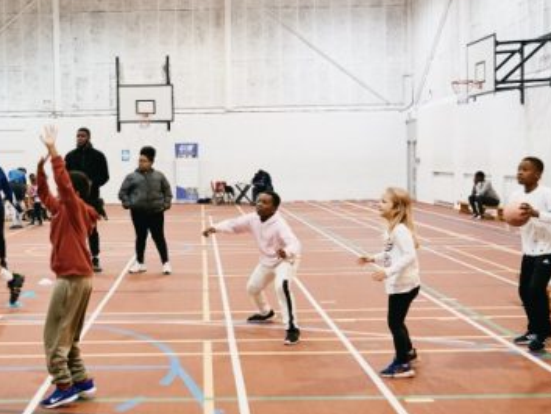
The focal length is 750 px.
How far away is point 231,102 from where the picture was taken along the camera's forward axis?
102 ft

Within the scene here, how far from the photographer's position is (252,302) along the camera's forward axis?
945 cm

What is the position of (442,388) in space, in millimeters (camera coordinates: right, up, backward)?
(1303, -1420, -5967)

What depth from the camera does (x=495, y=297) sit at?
9.82 metres

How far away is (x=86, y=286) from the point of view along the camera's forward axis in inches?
214

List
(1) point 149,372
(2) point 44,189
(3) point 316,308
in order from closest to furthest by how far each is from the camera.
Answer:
(2) point 44,189 < (1) point 149,372 < (3) point 316,308

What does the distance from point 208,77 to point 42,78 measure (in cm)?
687

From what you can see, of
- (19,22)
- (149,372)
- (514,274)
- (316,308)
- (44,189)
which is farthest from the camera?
(19,22)

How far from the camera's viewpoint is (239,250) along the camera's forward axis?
15.1 meters

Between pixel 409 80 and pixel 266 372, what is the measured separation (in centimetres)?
2621

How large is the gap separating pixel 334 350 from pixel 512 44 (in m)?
15.4

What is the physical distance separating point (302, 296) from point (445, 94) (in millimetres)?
18470

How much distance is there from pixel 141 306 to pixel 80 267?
3861 millimetres

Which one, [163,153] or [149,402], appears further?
[163,153]

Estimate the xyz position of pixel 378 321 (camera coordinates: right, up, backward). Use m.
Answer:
(1.14, -1.27, -8.45)

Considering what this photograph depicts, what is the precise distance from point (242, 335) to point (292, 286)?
116 inches

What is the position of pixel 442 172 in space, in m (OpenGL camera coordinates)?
(5.98, 1.24, -27.38)

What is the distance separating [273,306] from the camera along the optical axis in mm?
9191

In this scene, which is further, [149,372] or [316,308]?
[316,308]

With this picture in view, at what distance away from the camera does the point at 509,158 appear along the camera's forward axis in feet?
70.5

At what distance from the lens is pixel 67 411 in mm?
5266

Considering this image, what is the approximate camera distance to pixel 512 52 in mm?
19307
